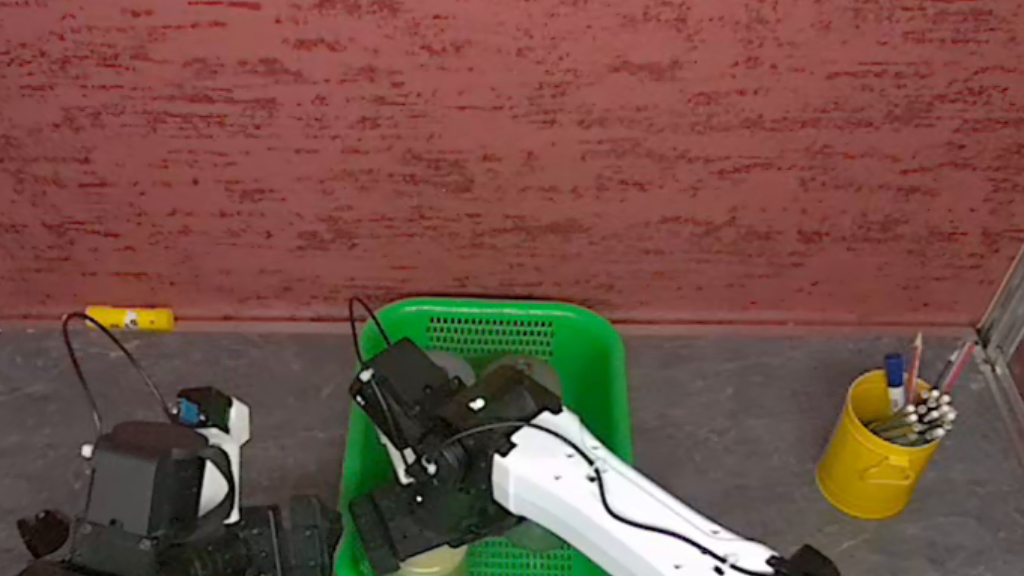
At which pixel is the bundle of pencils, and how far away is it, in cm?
(917, 412), 94.1 cm
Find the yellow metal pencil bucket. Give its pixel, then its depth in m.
(863, 471), 1.018 m
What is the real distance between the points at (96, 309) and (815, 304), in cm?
82.5
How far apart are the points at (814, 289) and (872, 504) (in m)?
0.284
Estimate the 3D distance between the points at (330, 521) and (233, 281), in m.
0.516
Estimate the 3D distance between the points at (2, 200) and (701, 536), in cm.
84.6
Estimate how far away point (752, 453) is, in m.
1.130
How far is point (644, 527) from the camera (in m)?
0.637
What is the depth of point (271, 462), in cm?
111.8
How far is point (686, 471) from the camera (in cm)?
112.1
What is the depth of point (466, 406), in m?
0.709
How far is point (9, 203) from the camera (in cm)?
114.1
